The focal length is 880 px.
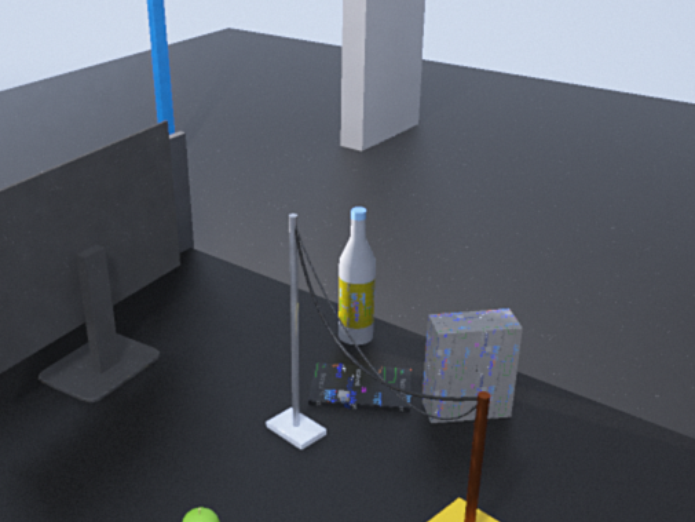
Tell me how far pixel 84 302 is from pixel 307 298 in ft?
1.895

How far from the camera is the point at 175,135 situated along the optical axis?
218.2cm

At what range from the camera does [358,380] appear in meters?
1.777

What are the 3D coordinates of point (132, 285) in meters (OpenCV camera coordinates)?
(-0.457, 0.052, 1.840)

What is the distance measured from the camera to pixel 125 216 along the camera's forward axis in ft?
5.809

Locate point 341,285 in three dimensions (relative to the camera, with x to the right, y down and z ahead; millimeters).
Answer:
(-12, 53, 1873)

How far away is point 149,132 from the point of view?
1774 millimetres

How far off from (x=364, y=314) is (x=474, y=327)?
0.337 metres

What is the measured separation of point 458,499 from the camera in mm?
1472

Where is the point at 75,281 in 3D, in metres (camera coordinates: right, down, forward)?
(-0.534, 0.040, 1.684)

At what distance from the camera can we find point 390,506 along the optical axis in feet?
4.831

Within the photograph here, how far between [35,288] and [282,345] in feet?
1.837

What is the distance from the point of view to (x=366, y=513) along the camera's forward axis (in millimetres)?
1456

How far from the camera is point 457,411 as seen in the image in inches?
65.94

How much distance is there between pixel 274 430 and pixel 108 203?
1.823 feet

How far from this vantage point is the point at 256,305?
2066mm

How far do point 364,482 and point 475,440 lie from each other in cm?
29.4
